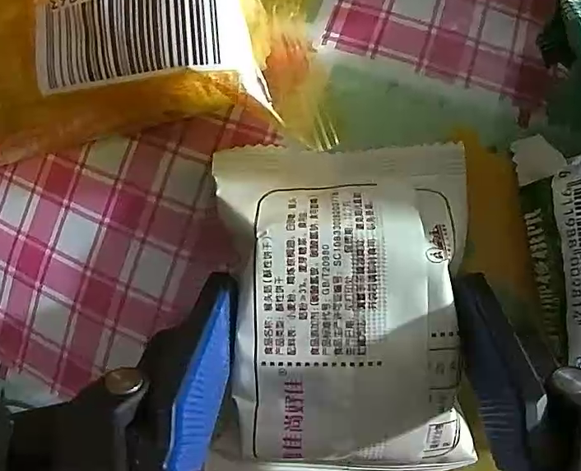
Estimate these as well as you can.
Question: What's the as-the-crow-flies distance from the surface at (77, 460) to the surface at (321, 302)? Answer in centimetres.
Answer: 6.2

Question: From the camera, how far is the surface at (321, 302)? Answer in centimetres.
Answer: 11.0

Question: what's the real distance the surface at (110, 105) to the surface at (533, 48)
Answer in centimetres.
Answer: 11.6

